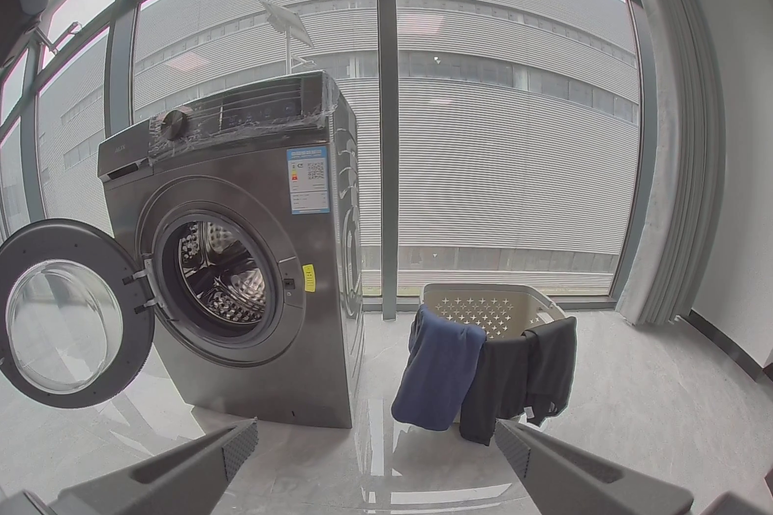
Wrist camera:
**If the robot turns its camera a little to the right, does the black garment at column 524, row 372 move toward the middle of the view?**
Yes.

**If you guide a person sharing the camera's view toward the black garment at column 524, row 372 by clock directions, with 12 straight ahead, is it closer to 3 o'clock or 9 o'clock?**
3 o'clock.

